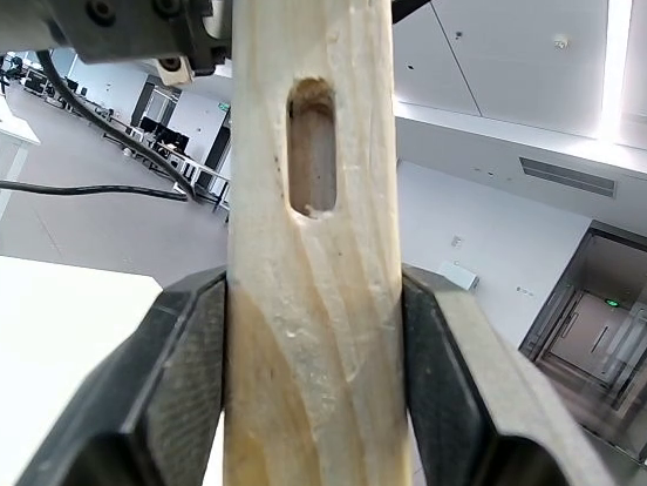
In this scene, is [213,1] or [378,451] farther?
[213,1]

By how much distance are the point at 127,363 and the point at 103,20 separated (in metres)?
0.10

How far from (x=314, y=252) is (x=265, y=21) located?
0.194 feet

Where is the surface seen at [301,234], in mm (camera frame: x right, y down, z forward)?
(-5, -2, 83)

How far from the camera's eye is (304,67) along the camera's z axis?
89 mm

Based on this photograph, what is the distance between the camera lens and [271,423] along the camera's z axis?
77 millimetres

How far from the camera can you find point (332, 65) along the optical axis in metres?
0.09

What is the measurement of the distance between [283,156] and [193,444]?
64 millimetres

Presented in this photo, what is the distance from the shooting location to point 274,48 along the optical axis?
8.9cm

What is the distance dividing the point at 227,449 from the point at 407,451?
1.61 inches

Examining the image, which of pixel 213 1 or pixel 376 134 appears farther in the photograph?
pixel 213 1

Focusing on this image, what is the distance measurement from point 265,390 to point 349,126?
0.07 meters

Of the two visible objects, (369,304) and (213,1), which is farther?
(213,1)

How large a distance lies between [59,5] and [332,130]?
0.265 feet

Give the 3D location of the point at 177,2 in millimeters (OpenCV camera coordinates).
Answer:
(-42, -69, 103)

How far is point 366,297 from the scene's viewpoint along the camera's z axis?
0.08m

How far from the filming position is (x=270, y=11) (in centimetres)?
9.0

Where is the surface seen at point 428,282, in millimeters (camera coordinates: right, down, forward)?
(23, 9, 79)

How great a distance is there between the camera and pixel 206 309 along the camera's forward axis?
0.07 metres

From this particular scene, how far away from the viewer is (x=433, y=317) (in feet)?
0.23

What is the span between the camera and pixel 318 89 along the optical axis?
0.295ft
